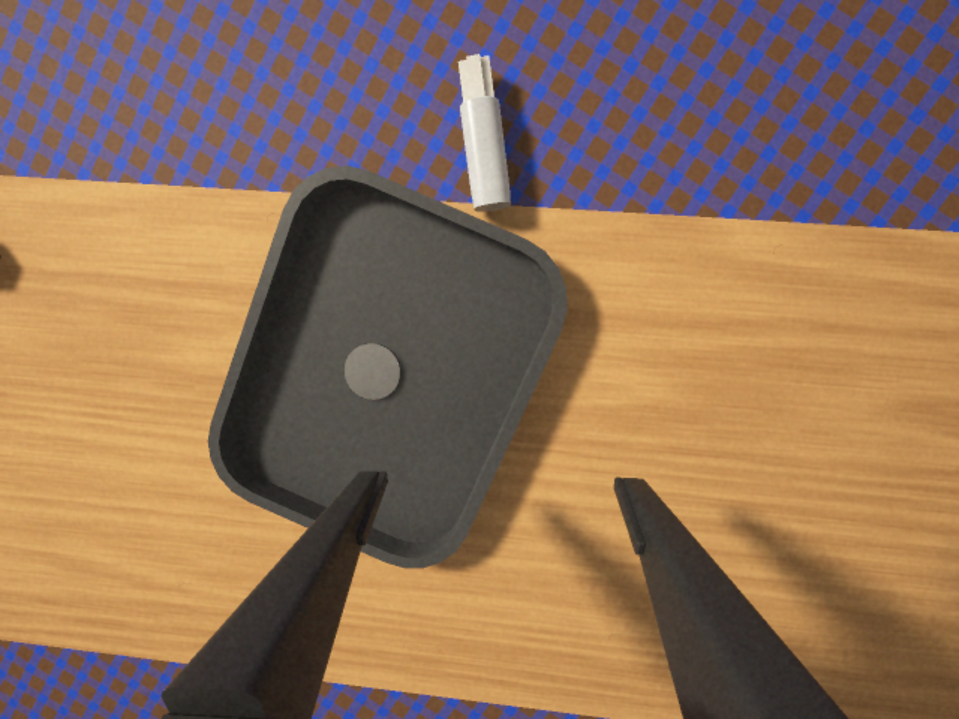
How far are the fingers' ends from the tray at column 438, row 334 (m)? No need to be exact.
The fingertips are 0.07 m from the tray.
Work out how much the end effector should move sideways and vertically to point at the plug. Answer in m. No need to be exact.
Move the gripper 0.01 m left and 0.10 m up.
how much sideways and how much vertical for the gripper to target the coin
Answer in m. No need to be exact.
0.05 m left and 0.01 m up in the gripper's frame.
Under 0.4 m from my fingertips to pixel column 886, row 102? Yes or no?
yes
